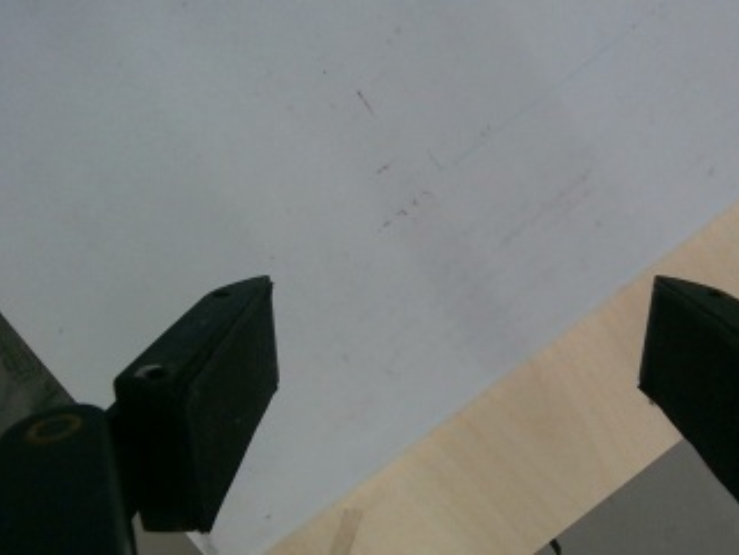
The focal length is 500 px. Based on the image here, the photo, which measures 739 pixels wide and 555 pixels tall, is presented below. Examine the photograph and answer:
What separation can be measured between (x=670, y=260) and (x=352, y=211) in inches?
8.27

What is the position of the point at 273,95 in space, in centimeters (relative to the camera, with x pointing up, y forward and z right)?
(10.3, 29.1, -5.4)

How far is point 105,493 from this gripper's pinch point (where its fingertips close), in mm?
75

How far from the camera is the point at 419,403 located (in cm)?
30.2

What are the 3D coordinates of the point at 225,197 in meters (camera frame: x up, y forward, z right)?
(0.046, 0.295, -0.082)

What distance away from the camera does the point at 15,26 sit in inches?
11.42

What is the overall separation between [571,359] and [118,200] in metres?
0.291

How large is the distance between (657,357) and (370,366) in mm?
221

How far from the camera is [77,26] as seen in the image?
11.41 inches

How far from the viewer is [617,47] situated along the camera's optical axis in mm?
287

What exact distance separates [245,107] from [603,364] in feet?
0.895

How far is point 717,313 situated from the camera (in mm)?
74

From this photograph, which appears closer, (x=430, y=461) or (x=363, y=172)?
(x=363, y=172)

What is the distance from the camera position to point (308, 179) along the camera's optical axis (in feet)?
0.965

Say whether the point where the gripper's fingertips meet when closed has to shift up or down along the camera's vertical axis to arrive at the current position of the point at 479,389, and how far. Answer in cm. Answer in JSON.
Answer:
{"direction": "down", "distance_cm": 6.2}

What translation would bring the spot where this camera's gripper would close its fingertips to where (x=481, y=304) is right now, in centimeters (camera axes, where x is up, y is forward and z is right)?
(-1.0, 18.7, 4.9)

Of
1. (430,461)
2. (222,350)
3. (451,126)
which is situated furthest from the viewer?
(430,461)

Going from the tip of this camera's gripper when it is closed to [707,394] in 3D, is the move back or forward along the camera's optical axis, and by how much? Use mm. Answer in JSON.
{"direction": "back", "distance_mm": 36}

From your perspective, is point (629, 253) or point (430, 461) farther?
point (430, 461)

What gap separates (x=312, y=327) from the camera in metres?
0.300

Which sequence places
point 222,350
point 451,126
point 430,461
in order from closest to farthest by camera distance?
1. point 222,350
2. point 451,126
3. point 430,461

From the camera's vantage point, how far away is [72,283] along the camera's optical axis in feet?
0.982

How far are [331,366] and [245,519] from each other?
0.106 m

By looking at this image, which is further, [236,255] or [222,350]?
[236,255]

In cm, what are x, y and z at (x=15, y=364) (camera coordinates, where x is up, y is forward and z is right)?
(-6.3, 38.7, -25.7)

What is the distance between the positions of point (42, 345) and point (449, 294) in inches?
9.26

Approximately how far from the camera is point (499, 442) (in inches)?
12.68
